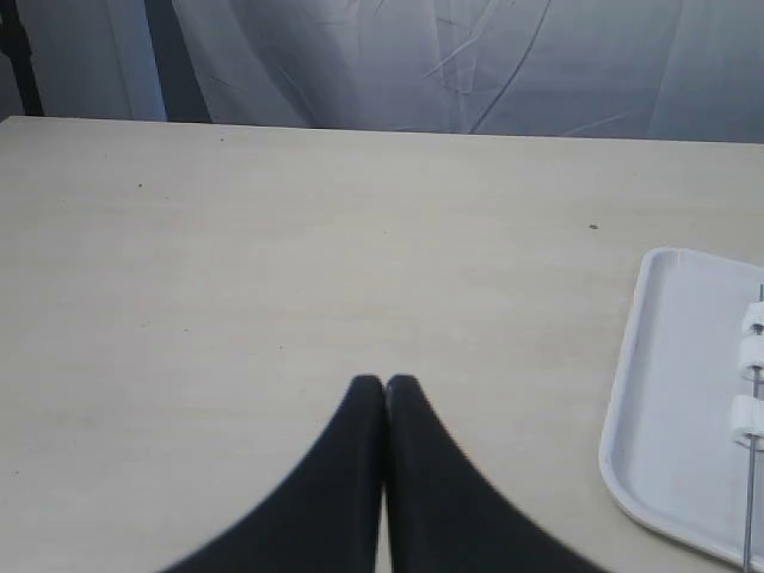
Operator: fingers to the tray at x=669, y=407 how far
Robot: 11.0 inches
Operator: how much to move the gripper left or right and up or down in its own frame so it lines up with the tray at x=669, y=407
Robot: 6.5 inches right and 5.0 inches down
